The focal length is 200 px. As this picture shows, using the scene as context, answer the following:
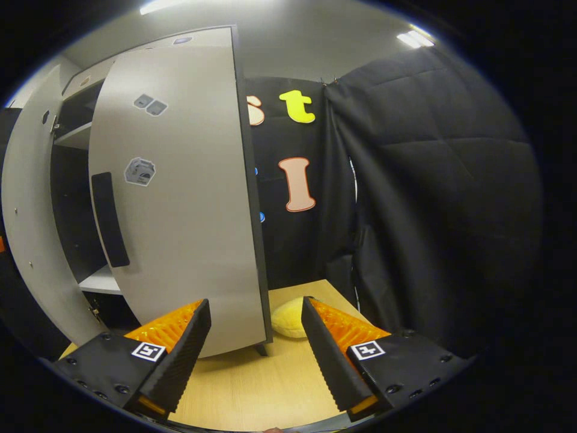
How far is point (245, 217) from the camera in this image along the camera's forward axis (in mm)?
273

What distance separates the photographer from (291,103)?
89.3 centimetres

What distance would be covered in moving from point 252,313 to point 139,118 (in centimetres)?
41.8

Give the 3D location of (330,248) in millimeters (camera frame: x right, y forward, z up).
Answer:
(240, 1036, -196)

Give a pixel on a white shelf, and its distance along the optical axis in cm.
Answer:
(101, 281), 28.1 cm

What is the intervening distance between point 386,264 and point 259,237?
77.3 cm

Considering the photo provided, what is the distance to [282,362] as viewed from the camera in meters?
0.39

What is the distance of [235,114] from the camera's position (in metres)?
0.23

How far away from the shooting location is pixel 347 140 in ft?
3.06

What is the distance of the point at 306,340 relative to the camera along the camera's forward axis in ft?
1.62

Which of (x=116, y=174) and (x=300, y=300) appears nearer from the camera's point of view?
(x=116, y=174)

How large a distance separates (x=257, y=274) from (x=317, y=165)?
826 mm

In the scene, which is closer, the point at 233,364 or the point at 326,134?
the point at 233,364

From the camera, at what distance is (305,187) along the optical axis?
96.3 cm

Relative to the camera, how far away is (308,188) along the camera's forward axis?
38.19 inches

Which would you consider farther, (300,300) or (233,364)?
(300,300)

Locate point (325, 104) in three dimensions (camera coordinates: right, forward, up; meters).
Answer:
(0.262, 0.983, 0.778)

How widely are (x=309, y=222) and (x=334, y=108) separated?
0.78 m
